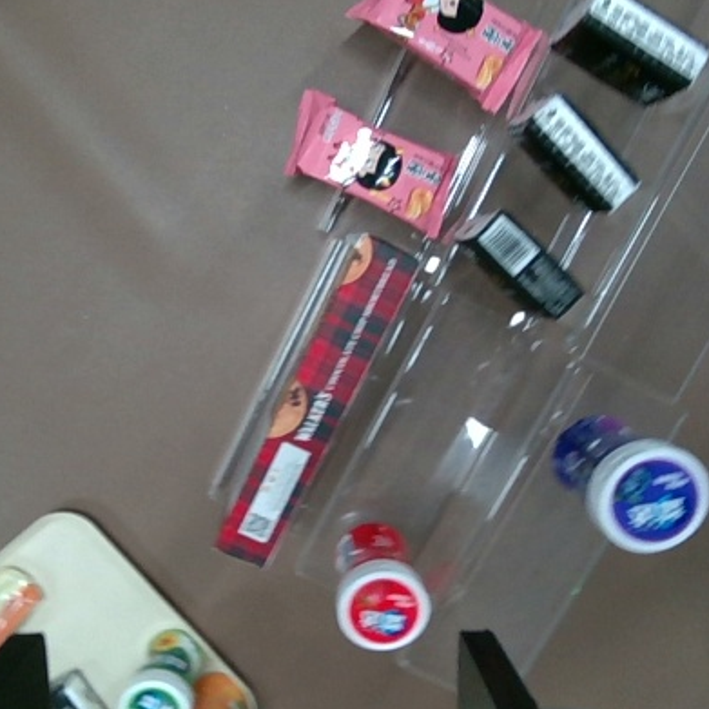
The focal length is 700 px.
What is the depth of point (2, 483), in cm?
59.9
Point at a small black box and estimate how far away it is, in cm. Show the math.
Position in the image: (635, 51)
Endpoints: (573, 12), (688, 84)
Size in the image = √((688 − 573)² + (84 − 12)²) = 136 px
Physical size ≈ 7.7 cm
Distance from the camera = focal length × physical size ÷ size in the image = 700 × 7.7 ÷ 136 = 39.6 cm
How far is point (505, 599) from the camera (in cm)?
60.6
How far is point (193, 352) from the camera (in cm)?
57.1
